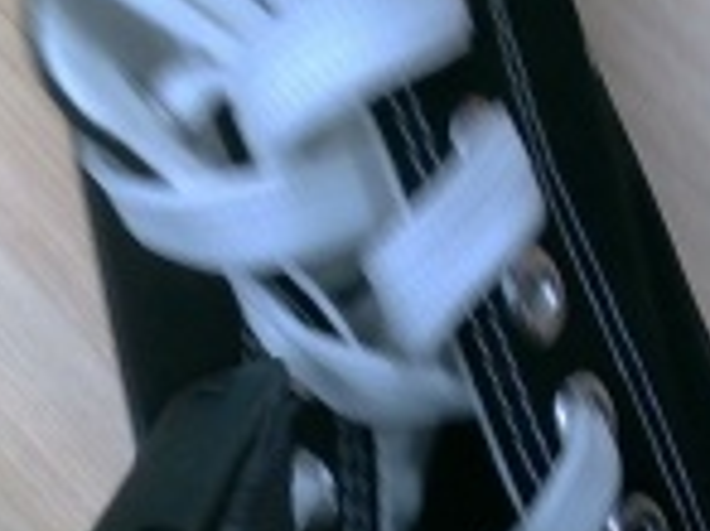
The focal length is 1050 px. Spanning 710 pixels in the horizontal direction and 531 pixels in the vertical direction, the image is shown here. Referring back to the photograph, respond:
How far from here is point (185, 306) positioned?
5.81 inches

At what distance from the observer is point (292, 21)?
126 mm

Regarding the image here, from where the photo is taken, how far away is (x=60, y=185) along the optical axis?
0.19 meters

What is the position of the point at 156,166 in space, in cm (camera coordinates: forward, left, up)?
(13.6, 2.4, 1.2)

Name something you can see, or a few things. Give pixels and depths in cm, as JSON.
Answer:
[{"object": "sneaker", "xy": [485, 147], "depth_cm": 13.4}]

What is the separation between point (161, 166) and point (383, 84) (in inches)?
1.18

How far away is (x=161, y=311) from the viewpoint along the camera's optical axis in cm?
15.0

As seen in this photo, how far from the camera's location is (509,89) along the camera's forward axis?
13.9cm

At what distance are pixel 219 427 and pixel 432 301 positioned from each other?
0.136ft

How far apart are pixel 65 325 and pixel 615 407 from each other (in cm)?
10.1

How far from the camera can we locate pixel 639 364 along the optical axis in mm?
122

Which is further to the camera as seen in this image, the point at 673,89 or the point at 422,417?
the point at 673,89

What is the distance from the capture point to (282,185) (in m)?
0.13

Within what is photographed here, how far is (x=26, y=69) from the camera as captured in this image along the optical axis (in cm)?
18.9

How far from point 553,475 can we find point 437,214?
0.03 metres

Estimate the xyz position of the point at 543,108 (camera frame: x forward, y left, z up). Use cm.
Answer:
(14.0, -2.5, 2.1)
